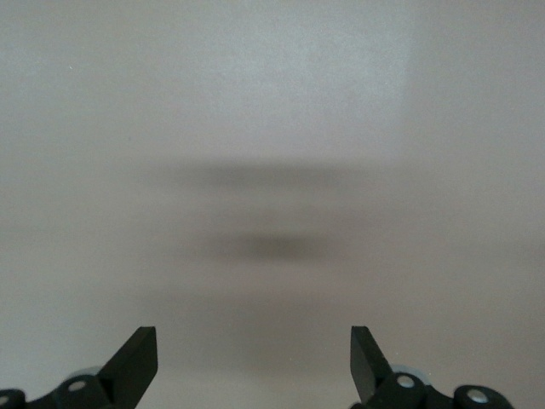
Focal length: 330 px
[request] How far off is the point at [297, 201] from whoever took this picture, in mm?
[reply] That's 410 millimeters.
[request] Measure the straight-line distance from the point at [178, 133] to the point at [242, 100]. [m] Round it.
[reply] Estimated: 0.09 meters.
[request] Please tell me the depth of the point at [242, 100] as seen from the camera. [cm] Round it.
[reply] That's 38 centimeters.
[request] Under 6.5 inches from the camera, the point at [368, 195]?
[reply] no
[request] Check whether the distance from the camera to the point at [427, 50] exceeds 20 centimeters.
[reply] yes
